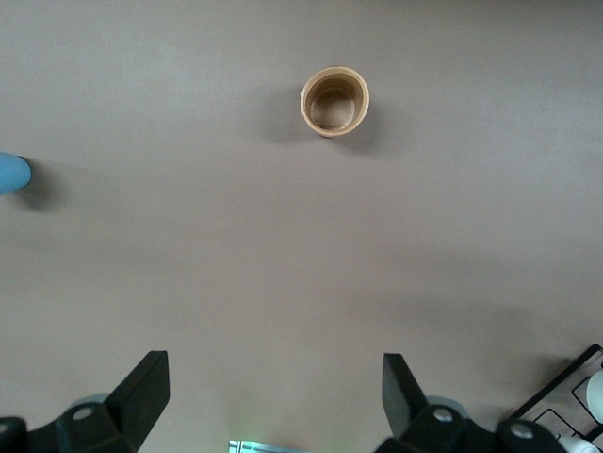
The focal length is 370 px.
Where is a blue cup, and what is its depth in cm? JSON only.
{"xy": [11, 174], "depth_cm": 55.6}
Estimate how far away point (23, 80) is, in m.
0.571
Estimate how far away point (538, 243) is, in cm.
59.1
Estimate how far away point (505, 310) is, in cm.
61.9
